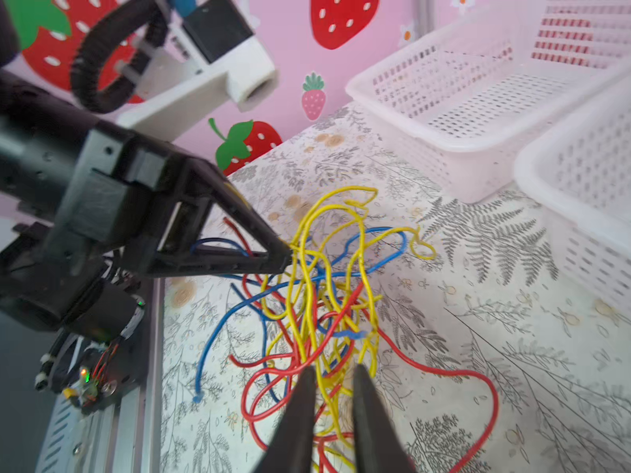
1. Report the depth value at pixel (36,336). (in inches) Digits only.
17.5
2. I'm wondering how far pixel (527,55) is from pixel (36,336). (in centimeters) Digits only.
89.3
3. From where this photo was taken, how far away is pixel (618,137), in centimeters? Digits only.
19.1
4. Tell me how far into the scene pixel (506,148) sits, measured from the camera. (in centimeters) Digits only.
21.3
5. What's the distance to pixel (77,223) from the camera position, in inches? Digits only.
4.7
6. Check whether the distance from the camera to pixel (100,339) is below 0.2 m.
No.
